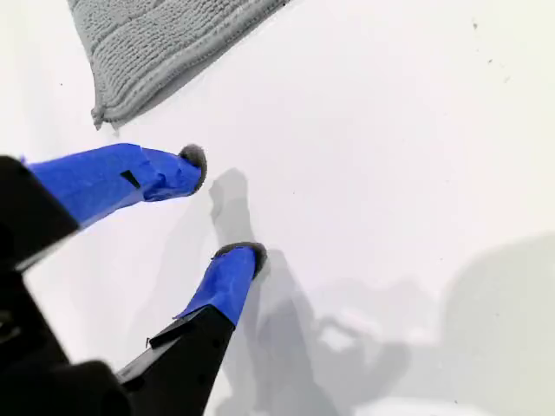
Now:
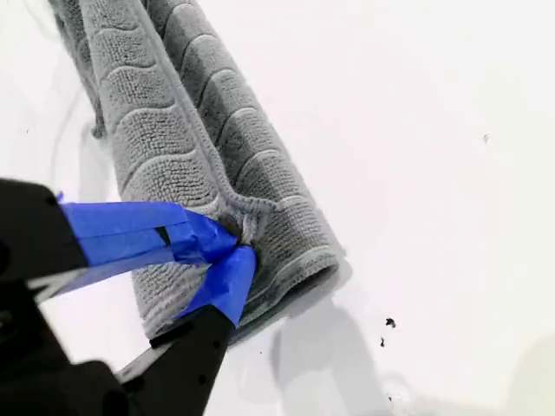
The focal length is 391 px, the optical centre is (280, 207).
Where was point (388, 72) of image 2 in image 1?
out of view
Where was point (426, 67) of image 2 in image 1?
out of view
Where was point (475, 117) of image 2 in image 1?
out of view
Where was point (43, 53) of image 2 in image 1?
out of view
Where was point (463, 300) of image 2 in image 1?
out of view
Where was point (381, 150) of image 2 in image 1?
out of view
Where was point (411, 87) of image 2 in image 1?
out of view
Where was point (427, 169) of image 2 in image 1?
out of view
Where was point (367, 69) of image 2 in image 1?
out of view
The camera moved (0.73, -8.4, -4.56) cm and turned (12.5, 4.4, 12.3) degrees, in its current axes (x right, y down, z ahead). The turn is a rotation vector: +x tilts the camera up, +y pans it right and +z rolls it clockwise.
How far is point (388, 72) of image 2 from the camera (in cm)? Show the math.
Match in image 1: out of view, so can't triangulate
Depth by eye ≈ 16.8 cm
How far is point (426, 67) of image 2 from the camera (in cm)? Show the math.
Match in image 1: out of view, so can't triangulate
Depth by eye ≈ 16.0 cm
